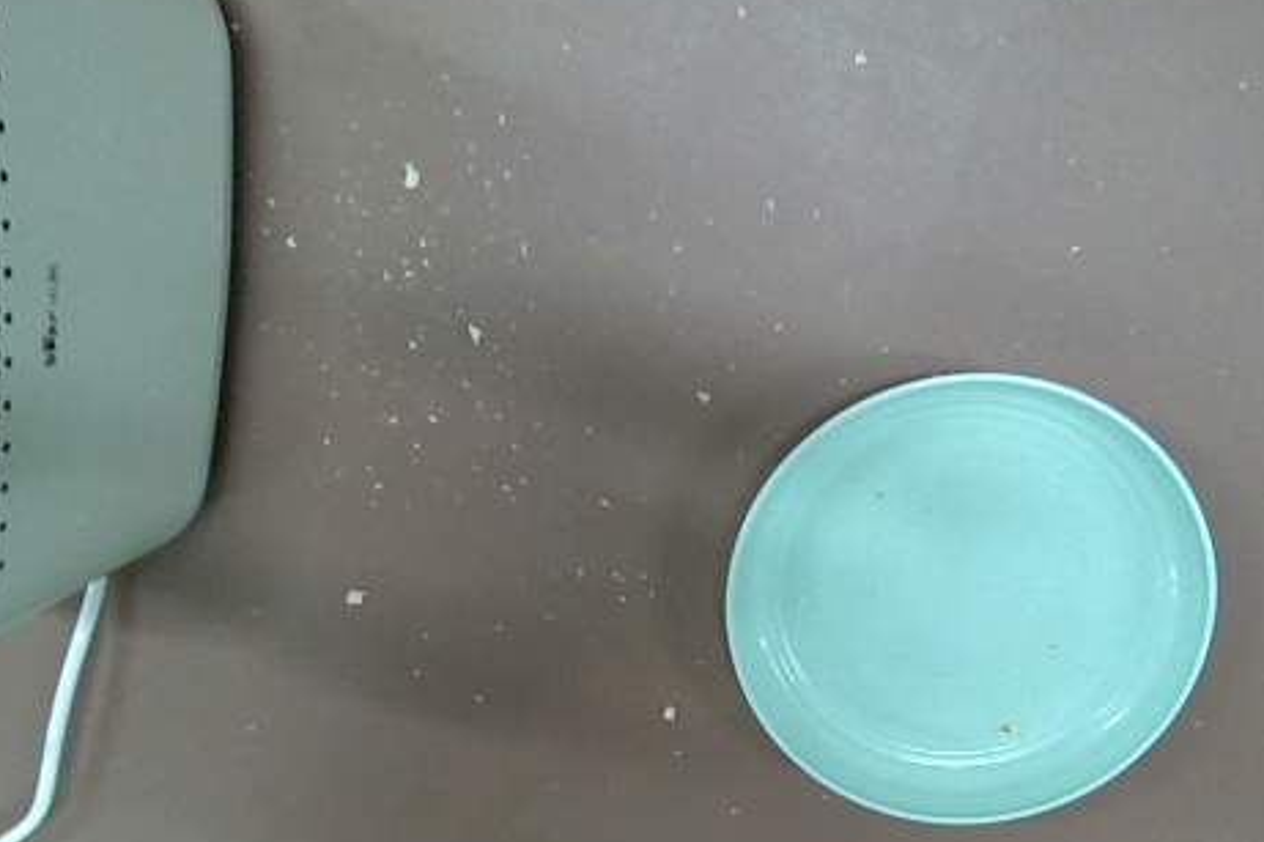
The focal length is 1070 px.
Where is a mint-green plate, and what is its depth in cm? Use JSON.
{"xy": [971, 593], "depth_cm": 45.7}
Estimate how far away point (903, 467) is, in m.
0.441
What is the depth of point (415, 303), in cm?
43.9
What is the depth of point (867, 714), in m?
0.477
